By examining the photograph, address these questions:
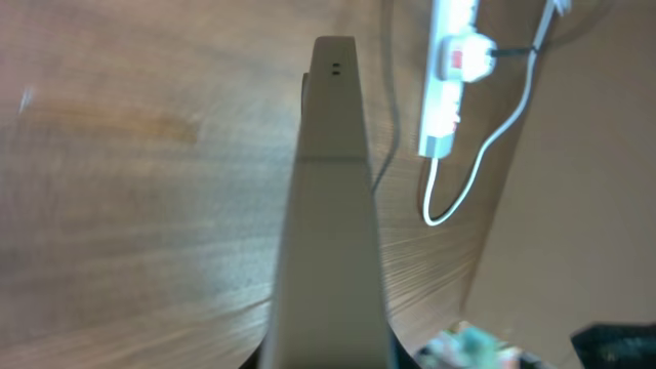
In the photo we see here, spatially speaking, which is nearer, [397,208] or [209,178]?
[209,178]

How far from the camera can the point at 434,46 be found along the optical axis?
1.257ft

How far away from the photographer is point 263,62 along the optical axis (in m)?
0.24

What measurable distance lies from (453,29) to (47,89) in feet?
1.21

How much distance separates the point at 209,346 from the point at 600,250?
0.76m

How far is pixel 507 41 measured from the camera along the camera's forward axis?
558mm

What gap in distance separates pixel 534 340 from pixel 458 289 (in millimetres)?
201

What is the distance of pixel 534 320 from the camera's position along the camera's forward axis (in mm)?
744

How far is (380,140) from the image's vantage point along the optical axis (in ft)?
1.22

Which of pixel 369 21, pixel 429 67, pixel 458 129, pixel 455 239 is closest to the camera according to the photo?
pixel 369 21

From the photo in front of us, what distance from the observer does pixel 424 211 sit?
19.45 inches

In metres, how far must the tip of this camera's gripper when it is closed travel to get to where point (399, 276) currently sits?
0.44

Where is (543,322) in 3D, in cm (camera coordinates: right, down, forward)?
(47.9, 30.5, 73.3)

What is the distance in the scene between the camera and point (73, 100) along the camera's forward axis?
0.17 metres

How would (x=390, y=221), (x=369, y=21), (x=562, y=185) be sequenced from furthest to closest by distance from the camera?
(x=562, y=185) > (x=390, y=221) > (x=369, y=21)

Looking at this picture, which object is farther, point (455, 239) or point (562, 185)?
point (562, 185)

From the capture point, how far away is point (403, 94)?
377 millimetres

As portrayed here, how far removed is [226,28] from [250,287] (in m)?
0.21

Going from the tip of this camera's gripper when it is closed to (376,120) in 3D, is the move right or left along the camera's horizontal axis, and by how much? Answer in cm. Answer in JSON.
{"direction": "right", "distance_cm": 5.2}

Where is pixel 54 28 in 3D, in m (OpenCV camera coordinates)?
(-0.129, -0.074, 0.155)

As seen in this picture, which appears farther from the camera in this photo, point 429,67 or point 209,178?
point 429,67

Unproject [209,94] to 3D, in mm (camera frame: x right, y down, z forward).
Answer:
(-78, -59, 218)

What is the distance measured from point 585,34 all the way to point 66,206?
0.91 metres

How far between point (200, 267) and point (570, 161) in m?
0.77

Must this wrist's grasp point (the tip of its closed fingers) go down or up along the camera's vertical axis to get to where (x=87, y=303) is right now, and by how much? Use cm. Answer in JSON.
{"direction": "down", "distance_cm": 3.8}

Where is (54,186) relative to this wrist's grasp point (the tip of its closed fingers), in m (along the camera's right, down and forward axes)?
(-0.142, -0.033, 0.077)

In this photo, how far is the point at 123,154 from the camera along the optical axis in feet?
0.63
